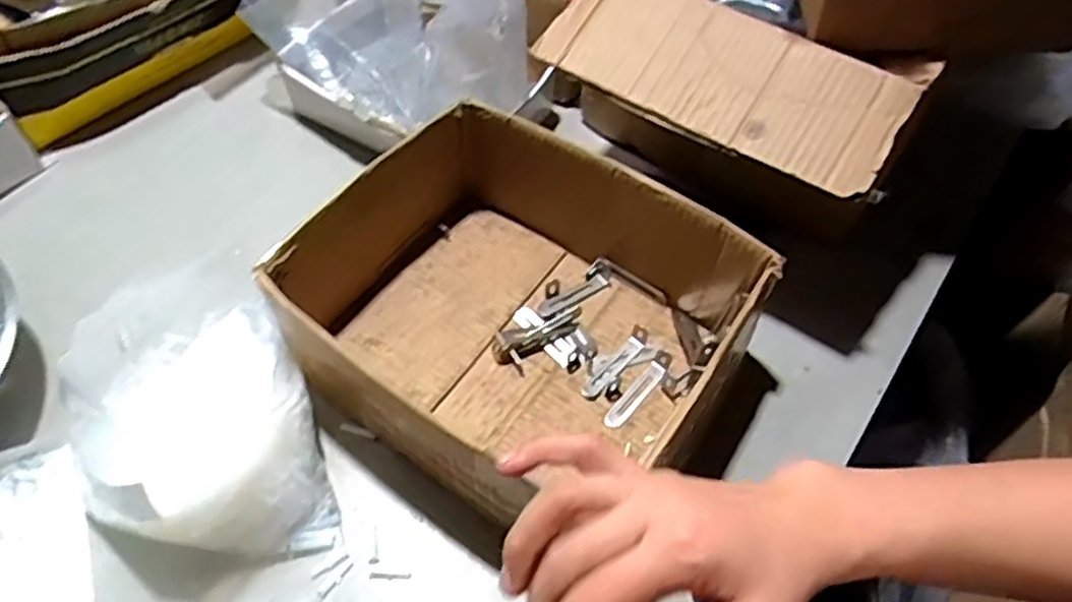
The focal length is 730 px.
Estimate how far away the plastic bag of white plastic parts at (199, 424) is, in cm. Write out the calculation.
Endpoints: (203, 259), (203, 549)
True size ≈ 20.8 cm
Size in the image = 549 - 259 = 290 px
Depth = focal length · true size / size in the image = 730 · 20.8 / 290 = 52.4 cm
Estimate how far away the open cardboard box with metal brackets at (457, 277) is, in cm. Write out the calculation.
Endpoints: (330, 200), (700, 437)
True size ≈ 34.7 cm
Size in the image = √((700 - 330)² + (437 - 200)²) = 439 px
Depth = focal length · true size / size in the image = 730 · 34.7 / 439 = 57.7 cm
